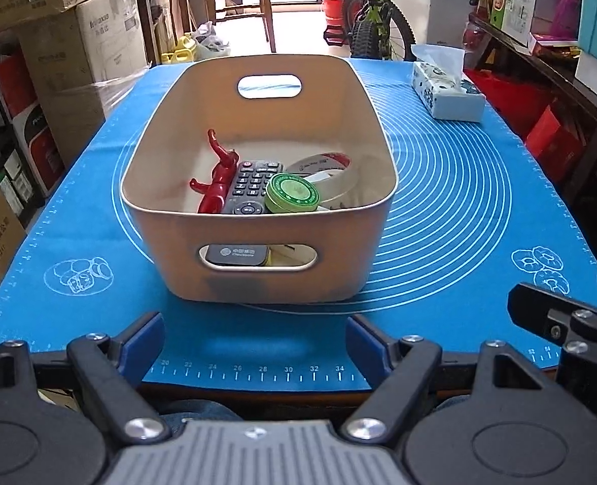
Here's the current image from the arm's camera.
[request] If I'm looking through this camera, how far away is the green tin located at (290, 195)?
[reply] 0.335 m.
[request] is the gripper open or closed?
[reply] it's open
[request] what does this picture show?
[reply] a gripper in front of a beige bin of small household items on a blue mat, in a cluttered room.
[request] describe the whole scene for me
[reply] a beige bin with handle holes sits on a blue mat printed with white curved lines, holding a remote, a round green item, a roll of tape and a shiny red object. a tissue box is on the mat behind it to the right. around the table there are cardboard boxes, shelves of stuff and part of a bike in the background.
